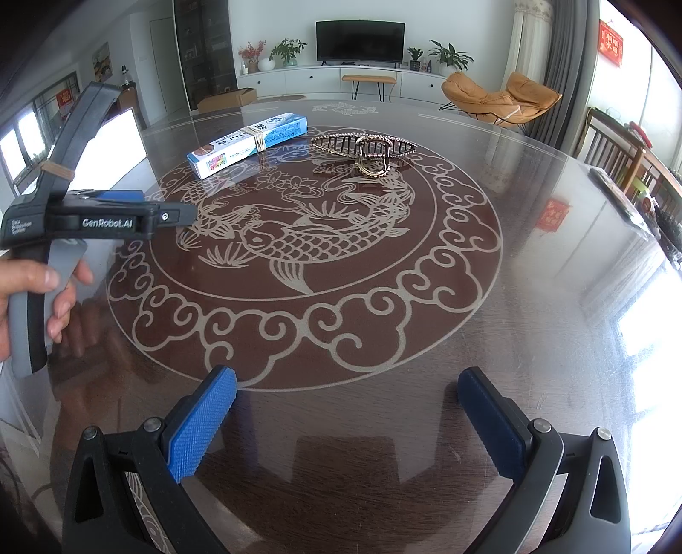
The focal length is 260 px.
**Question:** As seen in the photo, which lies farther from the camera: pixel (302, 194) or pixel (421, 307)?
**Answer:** Pixel (302, 194)

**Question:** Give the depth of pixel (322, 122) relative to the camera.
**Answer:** 31.9 cm

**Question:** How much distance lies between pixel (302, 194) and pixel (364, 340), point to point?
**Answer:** 13.3 cm

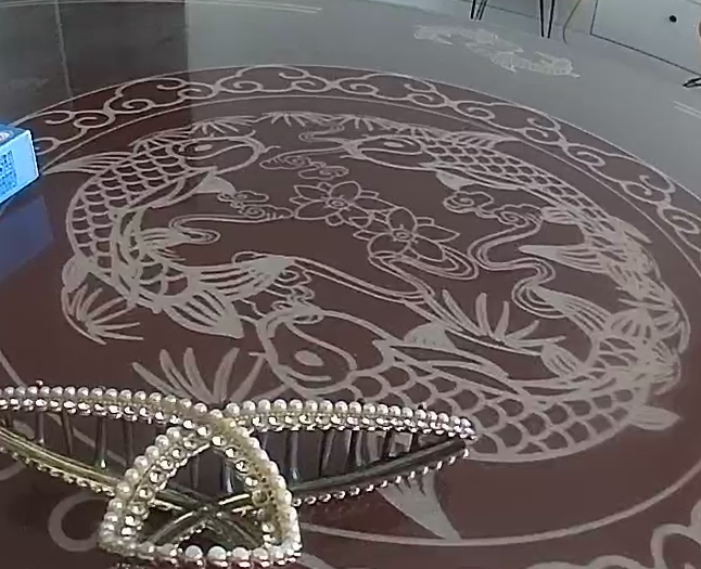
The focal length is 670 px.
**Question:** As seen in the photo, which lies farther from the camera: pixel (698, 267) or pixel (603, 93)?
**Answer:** Pixel (603, 93)

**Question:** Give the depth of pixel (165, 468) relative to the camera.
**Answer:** 10.6 cm

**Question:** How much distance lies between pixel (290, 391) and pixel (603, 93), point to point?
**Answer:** 33.6 cm

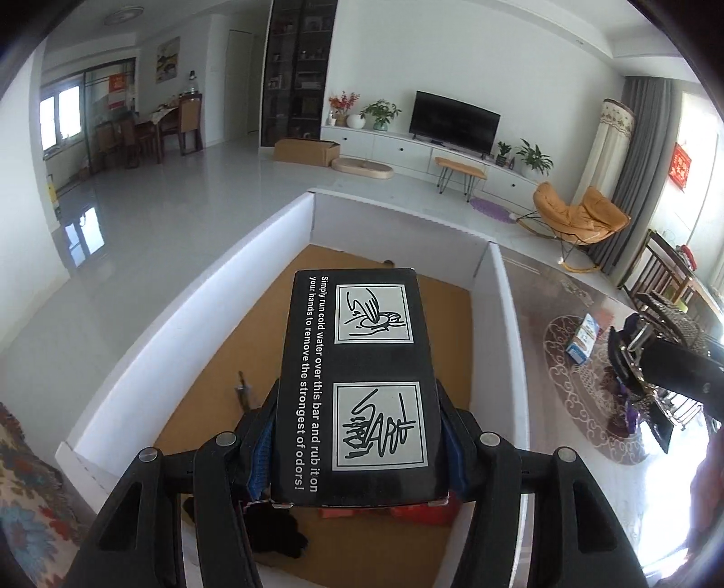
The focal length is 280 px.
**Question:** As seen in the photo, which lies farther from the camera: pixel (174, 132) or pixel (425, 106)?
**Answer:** Pixel (174, 132)

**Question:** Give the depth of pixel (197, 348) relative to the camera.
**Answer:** 26.1 cm

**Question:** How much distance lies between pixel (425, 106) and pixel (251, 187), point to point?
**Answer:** 188.1 cm

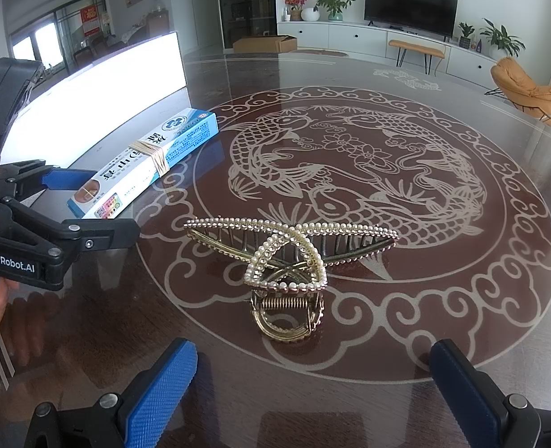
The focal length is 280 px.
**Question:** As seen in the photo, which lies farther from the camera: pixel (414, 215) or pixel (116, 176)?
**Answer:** Pixel (116, 176)

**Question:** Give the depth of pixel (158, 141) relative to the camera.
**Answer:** 20.7 cm

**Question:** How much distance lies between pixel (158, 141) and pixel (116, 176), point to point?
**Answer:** 4.6 cm

